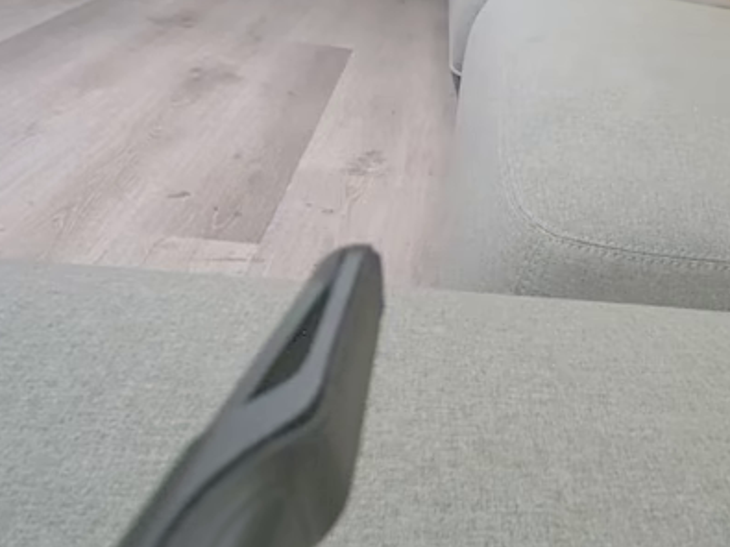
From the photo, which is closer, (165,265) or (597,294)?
(597,294)

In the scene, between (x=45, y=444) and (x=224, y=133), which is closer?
(x=45, y=444)

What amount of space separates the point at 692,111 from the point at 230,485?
79.4 centimetres

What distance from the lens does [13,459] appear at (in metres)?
0.31

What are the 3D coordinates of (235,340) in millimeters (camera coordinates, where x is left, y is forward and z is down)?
(50, 382, 26)

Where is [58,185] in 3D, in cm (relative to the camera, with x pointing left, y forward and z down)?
(43.8, 142.3, -13.2)

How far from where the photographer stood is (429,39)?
2.52m

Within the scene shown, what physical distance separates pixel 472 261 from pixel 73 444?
0.41 meters

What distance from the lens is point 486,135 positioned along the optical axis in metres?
0.83

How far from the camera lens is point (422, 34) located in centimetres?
259.9

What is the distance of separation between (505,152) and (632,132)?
0.11 metres

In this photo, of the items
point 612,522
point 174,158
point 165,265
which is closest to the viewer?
point 612,522

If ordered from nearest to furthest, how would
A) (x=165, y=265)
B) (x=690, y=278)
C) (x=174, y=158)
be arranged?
(x=690, y=278) < (x=165, y=265) < (x=174, y=158)

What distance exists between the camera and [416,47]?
2426 millimetres

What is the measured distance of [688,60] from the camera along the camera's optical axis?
989 millimetres

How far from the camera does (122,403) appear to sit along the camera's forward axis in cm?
33.6

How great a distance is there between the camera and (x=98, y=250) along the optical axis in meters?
1.25

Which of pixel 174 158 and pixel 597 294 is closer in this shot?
pixel 597 294

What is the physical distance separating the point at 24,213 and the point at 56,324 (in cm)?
100.3

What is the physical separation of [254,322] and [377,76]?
5.922 ft

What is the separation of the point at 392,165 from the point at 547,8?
0.46 metres

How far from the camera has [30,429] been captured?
1.054 feet

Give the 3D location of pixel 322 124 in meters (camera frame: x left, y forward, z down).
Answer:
(0.078, 1.778, -0.289)
